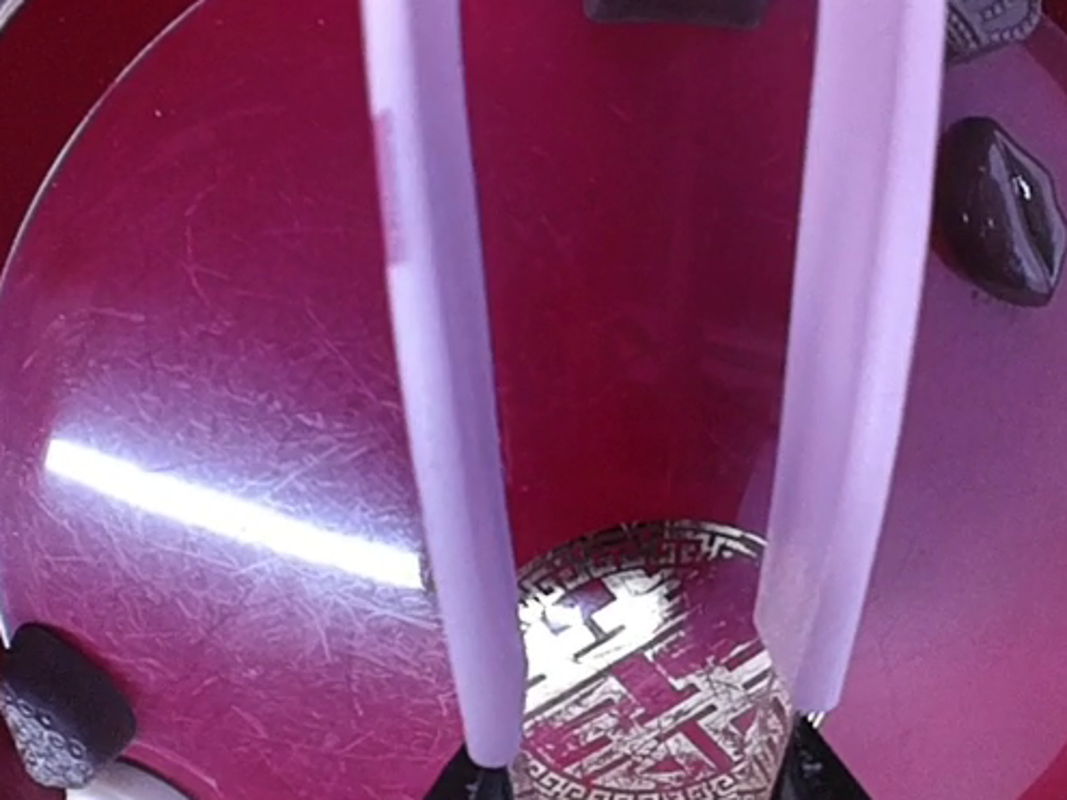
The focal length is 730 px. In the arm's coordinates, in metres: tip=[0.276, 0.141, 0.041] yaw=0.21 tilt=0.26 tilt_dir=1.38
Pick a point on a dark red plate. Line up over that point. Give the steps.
Dark red plate: pixel (197, 505)
Going straight down, the gripper lands at: (626, 646)
Error right in the image ≈ -0.073 m
Error up in the image ≈ 0.029 m
Image right, in the arm's axes = (cos(yaw), sin(yaw)) = (cos(0.21), sin(0.21)) = (0.978, 0.208)
Image up, in the arm's axes = (-sin(yaw), cos(yaw)) = (-0.208, 0.978)
Move = error right * image right + error up * image up = -0.073 * (0.978, 0.208) + 0.029 * (-0.208, 0.978) = (-0.077, 0.013) m
Goal = tip + move = (0.276, 0.141) + (-0.077, 0.013) = (0.199, 0.154) m
Distance to move = sqrt((-0.077)^2 + 0.013^2) = 0.078 m
Lined up to begin with (within 0.02 m)? 0.078 >= 0.02, so no
